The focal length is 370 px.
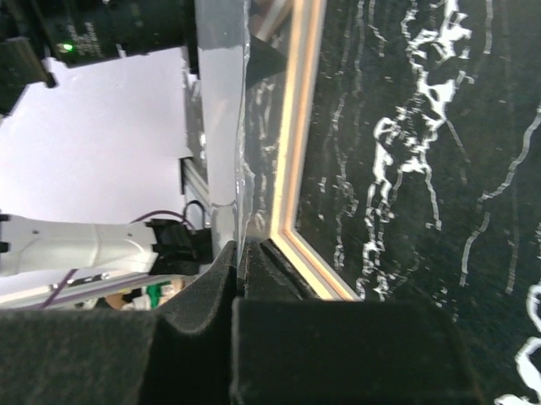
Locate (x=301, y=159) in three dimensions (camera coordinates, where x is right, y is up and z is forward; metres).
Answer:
(0.032, 0.045, 0.386)

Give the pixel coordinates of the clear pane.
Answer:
[222, 126]

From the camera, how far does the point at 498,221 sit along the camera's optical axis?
213 mm

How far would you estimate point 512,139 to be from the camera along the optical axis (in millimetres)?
198

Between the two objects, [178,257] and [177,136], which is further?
[177,136]

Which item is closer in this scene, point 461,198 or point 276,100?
point 461,198

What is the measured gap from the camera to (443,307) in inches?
10.14

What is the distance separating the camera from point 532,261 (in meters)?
0.200

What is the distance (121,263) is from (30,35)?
325mm

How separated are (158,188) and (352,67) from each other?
2.170ft

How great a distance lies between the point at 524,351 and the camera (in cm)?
21.1

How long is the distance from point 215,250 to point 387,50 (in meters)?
0.424

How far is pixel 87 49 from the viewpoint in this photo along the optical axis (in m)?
0.298

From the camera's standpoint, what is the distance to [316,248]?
0.394m

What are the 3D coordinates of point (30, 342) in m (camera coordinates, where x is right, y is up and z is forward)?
(-0.021, -0.012, 0.031)

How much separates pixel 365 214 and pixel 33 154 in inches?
27.07

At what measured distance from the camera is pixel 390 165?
0.280 m

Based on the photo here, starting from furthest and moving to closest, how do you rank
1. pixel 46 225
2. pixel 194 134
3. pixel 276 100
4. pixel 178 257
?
pixel 194 134, pixel 178 257, pixel 46 225, pixel 276 100
